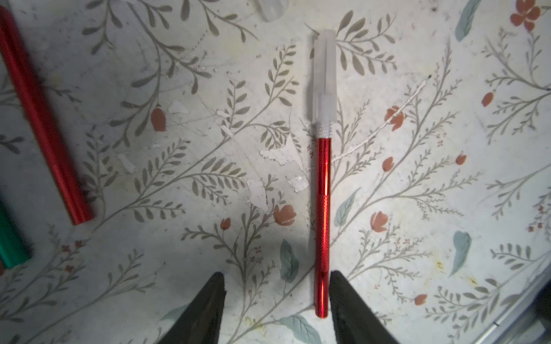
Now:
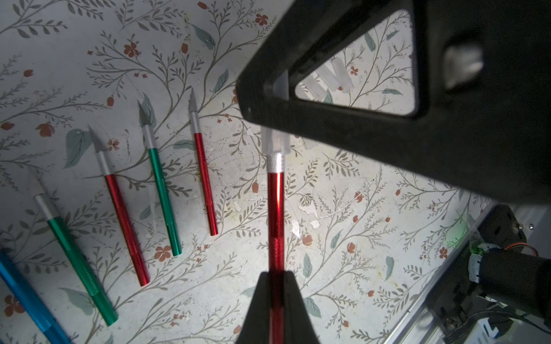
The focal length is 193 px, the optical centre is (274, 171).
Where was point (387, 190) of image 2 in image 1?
[463, 96]
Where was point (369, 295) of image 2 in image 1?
[417, 302]
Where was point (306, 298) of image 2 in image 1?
[290, 317]
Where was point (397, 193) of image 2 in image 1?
[485, 100]
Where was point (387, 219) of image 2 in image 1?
[460, 159]
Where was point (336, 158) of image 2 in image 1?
[340, 35]
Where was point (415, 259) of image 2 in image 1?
[519, 232]
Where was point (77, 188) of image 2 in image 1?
out of view
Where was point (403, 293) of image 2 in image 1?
[487, 295]
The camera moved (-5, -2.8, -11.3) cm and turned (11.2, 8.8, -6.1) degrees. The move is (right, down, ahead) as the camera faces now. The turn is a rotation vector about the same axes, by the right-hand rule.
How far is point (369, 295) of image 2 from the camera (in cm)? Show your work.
Same point in image 1: (417, 302)
Lens distortion: small, but non-square pixels can throw off triangulation
Estimated depth ≈ 22.9 cm
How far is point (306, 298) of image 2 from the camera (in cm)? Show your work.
Same point in image 1: (290, 317)
Lens distortion: small, but non-square pixels can throw off triangulation
Estimated depth ≈ 20.8 cm
